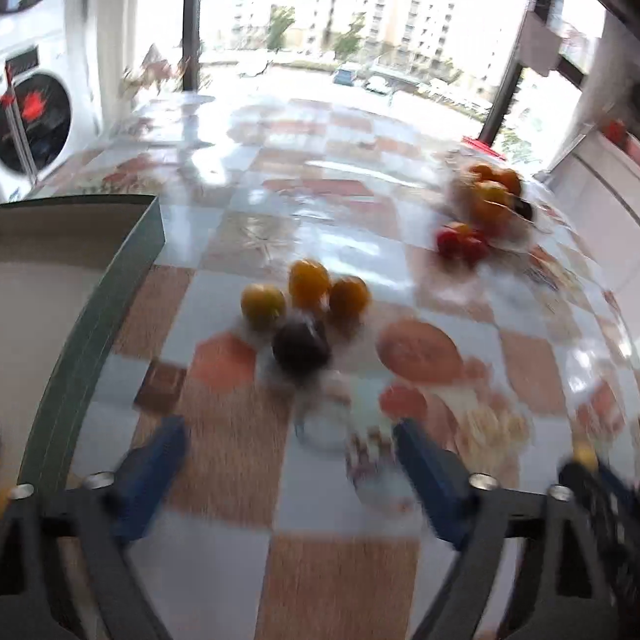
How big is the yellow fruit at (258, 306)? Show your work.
Physical size ≈ 2.1 cm
Endpoints: (240, 306), (285, 306)
Size in the image = 285 − 240 = 45 px
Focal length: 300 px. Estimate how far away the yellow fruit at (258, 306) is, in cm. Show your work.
Distance = focal length × physical size / size in the image = 300 × 2.1 / 45 = 14.0 cm
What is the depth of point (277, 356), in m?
0.13
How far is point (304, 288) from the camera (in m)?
0.15
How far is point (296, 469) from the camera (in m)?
0.12
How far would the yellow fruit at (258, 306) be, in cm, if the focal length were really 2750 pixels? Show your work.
Distance = focal length × physical size / size in the image = 2750 × 2.1 / 45 = 128.3 cm
